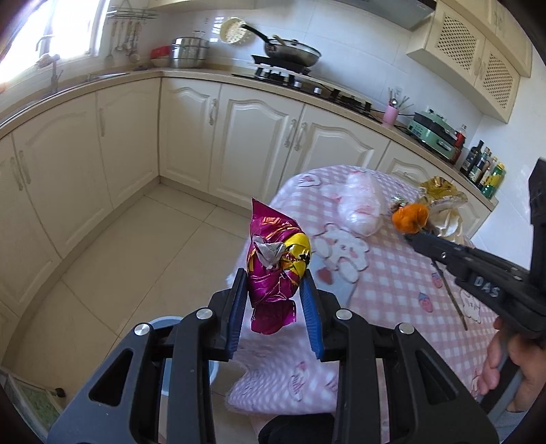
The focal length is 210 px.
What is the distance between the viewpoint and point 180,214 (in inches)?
46.01

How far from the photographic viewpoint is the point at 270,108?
83.9 centimetres

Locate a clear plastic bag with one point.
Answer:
(361, 209)

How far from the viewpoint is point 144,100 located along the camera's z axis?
817mm

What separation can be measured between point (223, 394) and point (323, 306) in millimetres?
782

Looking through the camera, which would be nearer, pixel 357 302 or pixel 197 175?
pixel 357 302

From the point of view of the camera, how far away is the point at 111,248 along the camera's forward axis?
853mm

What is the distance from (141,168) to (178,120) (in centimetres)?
36.8

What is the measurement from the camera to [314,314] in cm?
7.8

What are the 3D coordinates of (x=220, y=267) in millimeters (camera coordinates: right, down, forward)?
(-255, 219, 987)

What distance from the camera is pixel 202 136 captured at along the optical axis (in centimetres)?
101.3

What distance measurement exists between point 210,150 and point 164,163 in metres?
0.385

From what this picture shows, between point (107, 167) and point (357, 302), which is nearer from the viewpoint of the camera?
point (357, 302)

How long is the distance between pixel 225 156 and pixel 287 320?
41.68 inches

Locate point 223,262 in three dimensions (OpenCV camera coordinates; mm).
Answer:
(-246, 198, 1017)

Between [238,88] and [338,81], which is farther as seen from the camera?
[338,81]

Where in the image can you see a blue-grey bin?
(163, 322)

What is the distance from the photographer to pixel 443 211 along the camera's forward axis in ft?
0.864

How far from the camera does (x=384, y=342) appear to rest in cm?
6.2
